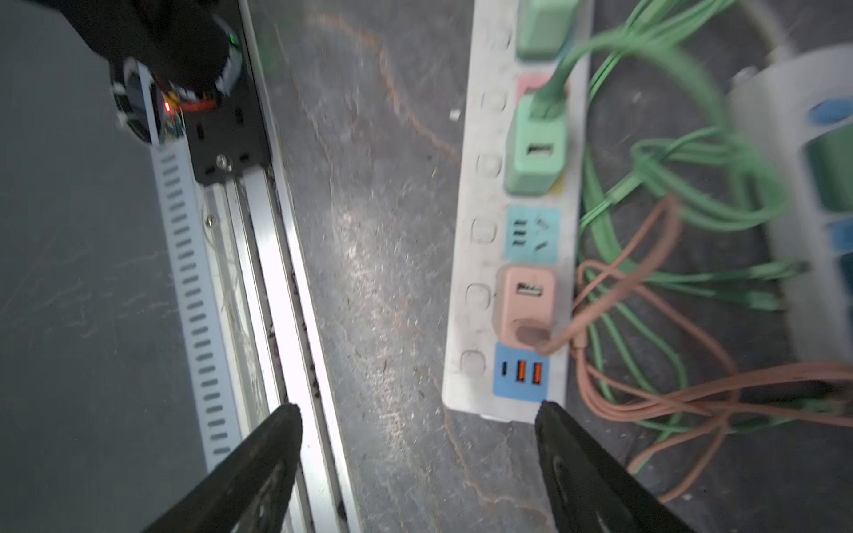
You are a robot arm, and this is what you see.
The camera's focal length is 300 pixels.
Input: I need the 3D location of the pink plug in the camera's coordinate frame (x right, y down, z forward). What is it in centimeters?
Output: [6.2, 2.5, 17.4]
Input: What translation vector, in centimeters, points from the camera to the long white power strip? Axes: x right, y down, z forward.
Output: [3.2, 2.0, 20.5]
